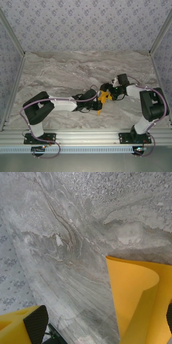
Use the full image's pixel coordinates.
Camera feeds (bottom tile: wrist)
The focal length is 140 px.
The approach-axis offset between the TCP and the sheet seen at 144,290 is 13 mm.
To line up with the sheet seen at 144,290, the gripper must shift right.
